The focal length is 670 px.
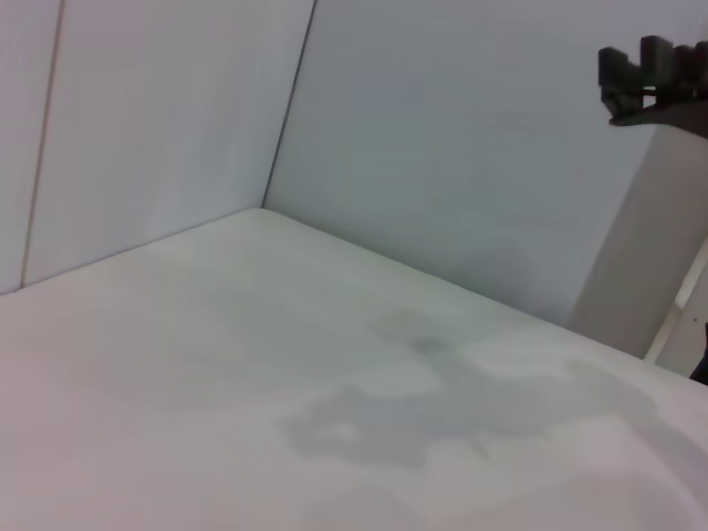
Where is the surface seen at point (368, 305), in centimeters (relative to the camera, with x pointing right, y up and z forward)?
(2.1, -3.6, 65.3)

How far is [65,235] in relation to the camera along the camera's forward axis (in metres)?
0.505

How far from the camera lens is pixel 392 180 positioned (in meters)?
0.805

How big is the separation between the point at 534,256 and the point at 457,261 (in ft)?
0.295

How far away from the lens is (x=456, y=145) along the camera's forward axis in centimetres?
77.6

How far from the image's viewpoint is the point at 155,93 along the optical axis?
1.795ft

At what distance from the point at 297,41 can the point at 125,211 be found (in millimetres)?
309

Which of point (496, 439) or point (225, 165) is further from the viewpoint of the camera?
point (225, 165)

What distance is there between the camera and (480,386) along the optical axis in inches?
22.27

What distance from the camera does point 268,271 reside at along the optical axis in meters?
0.653

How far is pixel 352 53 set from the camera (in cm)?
76.8

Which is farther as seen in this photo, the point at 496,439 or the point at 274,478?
the point at 496,439

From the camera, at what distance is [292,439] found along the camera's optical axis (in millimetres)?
415

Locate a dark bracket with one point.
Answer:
(653, 77)

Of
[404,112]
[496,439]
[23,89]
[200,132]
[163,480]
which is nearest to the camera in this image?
[163,480]

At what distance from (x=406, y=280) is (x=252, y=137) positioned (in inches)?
9.24

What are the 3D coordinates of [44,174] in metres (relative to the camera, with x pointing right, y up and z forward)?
(-0.203, 0.064, 0.458)

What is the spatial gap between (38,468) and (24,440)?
0.070 ft
